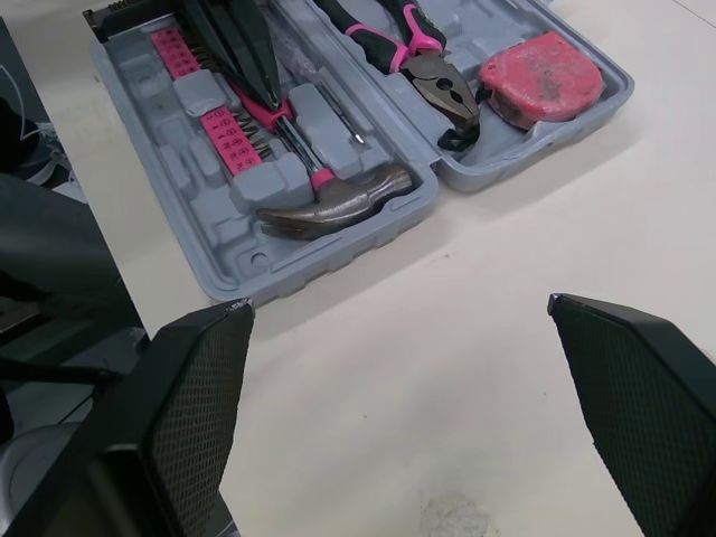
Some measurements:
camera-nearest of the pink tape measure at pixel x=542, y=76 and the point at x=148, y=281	point at x=148, y=281
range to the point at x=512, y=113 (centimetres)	24.1
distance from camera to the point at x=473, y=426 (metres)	0.180
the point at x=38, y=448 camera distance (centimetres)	22.8
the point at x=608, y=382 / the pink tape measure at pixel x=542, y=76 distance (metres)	0.212
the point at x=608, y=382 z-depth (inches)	3.1
